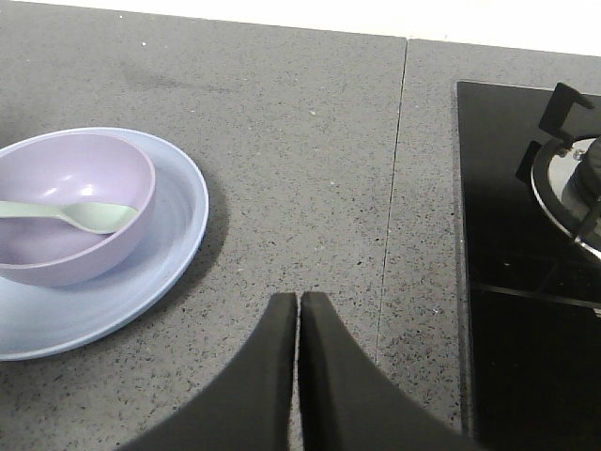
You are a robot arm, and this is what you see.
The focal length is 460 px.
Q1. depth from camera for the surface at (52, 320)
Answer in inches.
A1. Looks like 12.3 inches.

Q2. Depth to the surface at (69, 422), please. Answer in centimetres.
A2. The camera is 27.8 centimetres from the surface at (69, 422).

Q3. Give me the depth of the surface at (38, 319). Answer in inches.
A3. Looks like 12.4 inches.

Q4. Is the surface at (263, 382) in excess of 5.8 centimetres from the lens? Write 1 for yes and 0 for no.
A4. 1

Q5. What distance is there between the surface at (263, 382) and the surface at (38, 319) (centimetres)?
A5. They're about 29.6 centimetres apart.

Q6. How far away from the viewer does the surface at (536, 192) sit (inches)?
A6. 16.0 inches.

